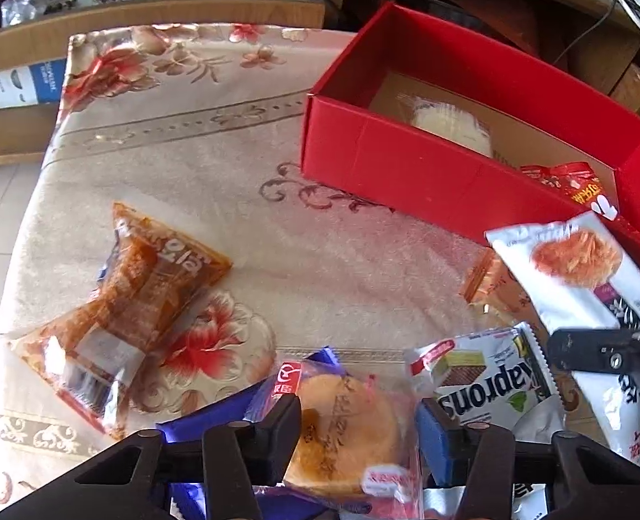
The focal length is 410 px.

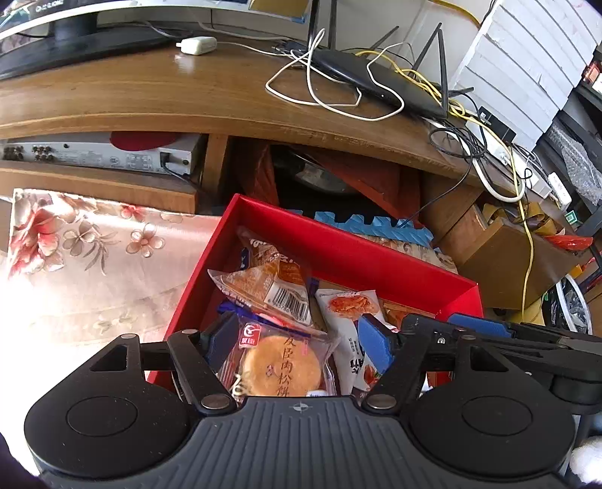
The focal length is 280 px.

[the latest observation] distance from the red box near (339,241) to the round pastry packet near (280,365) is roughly 14 centimetres
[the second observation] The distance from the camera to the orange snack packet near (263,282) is 19 centimetres.
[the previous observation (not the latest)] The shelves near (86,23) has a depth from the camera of 33 centimetres.
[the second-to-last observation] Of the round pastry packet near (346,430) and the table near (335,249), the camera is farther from the table.
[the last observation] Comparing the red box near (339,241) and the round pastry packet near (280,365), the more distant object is the red box.
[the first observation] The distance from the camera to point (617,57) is 44 centimetres.
